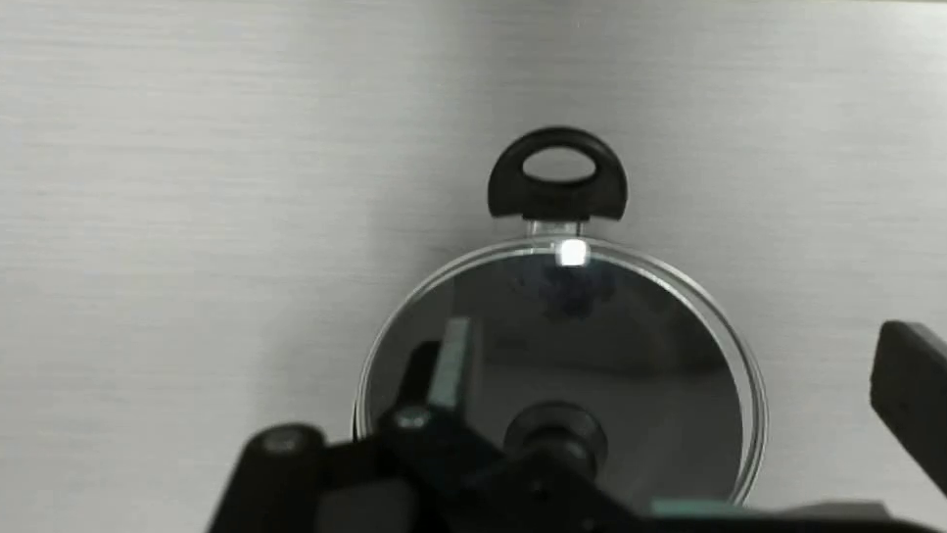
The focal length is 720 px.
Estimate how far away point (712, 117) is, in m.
0.522
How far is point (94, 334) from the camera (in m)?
0.545
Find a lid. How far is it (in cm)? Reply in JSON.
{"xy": [614, 383], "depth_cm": 44.6}
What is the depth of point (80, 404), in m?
0.554
